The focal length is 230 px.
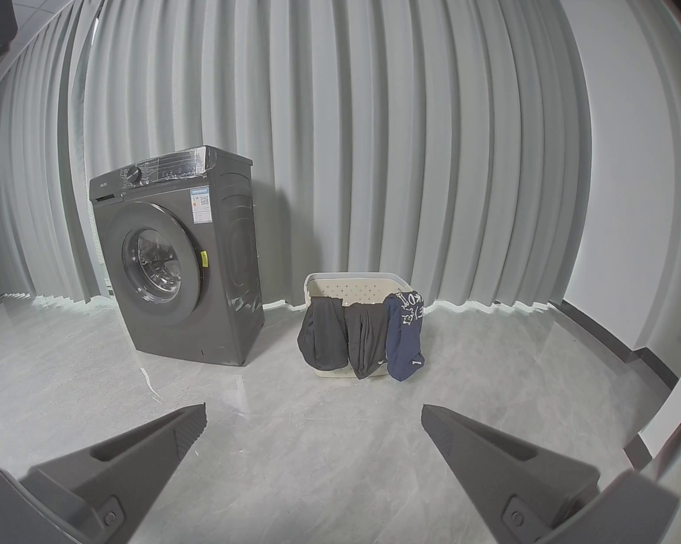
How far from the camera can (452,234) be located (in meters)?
1.34

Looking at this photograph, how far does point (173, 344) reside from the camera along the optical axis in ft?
2.61

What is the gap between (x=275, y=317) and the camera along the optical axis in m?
1.26

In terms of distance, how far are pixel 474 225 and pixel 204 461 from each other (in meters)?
1.63

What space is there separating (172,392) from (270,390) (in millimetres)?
397

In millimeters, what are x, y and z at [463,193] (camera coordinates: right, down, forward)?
(714, -457, 1238)

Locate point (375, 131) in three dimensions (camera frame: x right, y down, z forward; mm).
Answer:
(186, -692, 1054)

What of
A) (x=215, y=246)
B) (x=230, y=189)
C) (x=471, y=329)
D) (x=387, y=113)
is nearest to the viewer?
(x=215, y=246)

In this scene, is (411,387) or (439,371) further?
(439,371)

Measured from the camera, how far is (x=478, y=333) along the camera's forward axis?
117.4 cm

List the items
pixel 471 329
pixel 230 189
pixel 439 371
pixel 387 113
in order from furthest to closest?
pixel 471 329 → pixel 387 113 → pixel 439 371 → pixel 230 189

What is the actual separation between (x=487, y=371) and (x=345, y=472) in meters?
0.76

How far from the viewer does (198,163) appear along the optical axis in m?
0.58

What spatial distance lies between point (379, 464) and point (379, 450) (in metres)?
0.04

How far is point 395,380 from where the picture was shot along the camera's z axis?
84.3 centimetres

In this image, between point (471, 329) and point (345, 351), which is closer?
point (345, 351)

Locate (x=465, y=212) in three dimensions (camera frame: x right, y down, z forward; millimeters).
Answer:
(728, -351, 1265)

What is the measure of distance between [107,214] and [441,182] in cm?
154.5

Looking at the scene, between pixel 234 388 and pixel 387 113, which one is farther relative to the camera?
pixel 387 113

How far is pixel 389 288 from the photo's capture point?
38.51 inches

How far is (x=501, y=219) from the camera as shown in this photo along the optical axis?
1.26 m

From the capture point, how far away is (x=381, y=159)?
44.74 inches

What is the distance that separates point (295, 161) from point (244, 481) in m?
1.30
